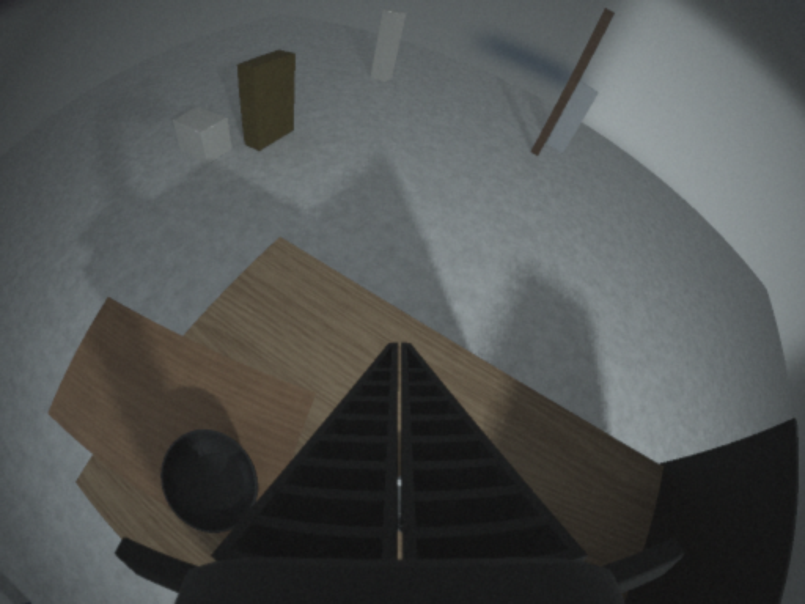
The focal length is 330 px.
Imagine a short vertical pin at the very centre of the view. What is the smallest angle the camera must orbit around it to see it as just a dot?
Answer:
33 deg
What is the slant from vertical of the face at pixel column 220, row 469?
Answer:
90 deg
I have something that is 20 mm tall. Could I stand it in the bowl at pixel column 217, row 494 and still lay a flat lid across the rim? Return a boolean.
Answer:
true
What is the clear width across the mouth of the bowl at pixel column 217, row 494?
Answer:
136 mm
